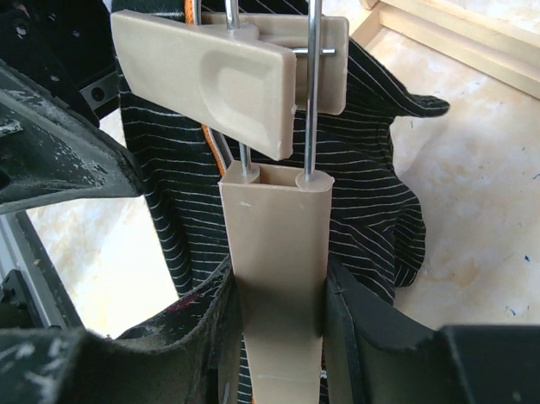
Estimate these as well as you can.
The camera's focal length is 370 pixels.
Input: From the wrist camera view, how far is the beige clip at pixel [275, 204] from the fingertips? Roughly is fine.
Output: 6 cm
